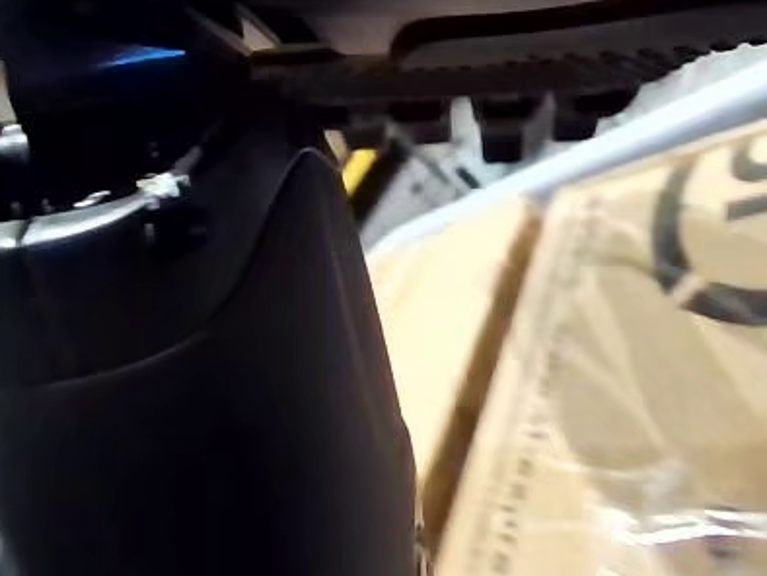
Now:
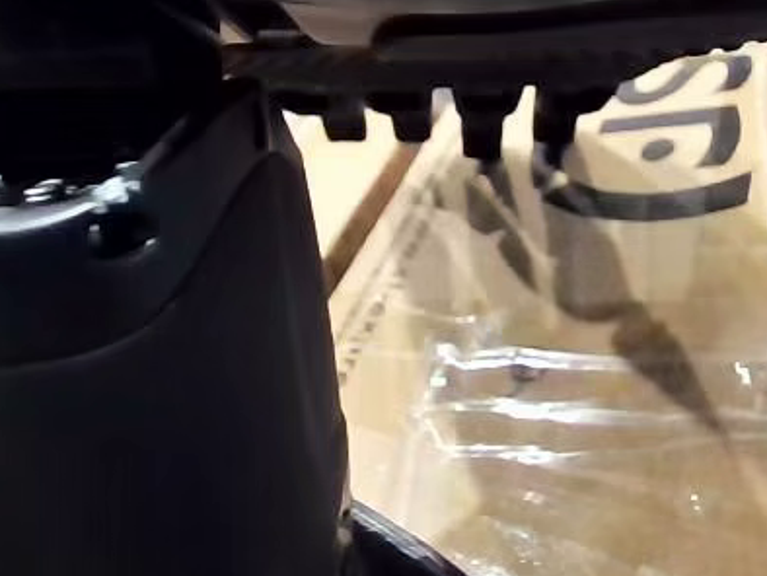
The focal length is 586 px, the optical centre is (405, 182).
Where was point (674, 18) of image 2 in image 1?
on the gripper
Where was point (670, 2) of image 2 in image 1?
on the gripper
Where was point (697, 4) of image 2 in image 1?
on the gripper
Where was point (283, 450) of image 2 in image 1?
on the gripper
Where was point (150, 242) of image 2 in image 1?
on the gripper
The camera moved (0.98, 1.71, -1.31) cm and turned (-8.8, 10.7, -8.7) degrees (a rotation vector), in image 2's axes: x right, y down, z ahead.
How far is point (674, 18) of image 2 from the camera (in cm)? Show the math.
Same point in image 1: it moves with the camera, so can't triangulate
Depth by eye ≈ 6.5 cm
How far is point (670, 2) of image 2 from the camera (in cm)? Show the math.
Same point in image 1: it moves with the camera, so can't triangulate
Depth by eye ≈ 6.3 cm
